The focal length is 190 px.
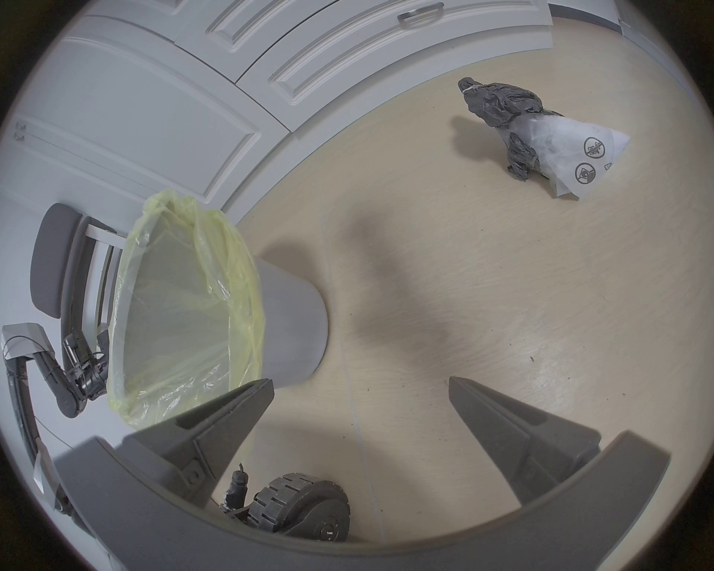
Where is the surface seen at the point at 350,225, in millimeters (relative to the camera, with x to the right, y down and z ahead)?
(-11, -99, 308)

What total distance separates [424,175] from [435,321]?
210mm

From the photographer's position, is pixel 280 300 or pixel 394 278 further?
pixel 394 278

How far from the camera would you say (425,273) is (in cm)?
21.9

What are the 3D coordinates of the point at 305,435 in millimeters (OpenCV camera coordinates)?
(-81, 236, 251)

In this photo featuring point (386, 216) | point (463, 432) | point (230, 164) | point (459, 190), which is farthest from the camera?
point (230, 164)

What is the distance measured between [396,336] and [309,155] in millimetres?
514

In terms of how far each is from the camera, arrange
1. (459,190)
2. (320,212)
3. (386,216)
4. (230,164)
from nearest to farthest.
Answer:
(459,190), (386,216), (320,212), (230,164)

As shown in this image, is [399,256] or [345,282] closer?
[399,256]

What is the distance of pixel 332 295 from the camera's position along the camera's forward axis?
0.292 metres

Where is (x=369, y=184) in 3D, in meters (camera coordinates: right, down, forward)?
(0.022, -0.173, 0.308)

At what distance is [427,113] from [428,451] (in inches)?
20.69

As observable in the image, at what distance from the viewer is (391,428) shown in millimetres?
192

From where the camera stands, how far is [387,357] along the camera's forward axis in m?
0.219

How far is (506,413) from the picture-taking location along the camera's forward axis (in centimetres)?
5.1

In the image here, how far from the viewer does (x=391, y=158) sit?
0.977 feet

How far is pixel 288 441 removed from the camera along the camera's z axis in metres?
0.266

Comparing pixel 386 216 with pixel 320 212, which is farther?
pixel 320 212

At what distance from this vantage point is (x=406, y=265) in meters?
0.236

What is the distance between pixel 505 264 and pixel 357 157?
13.03 inches

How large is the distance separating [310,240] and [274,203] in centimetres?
24.1

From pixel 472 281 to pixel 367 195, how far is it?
0.214 metres

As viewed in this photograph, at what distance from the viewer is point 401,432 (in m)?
0.185
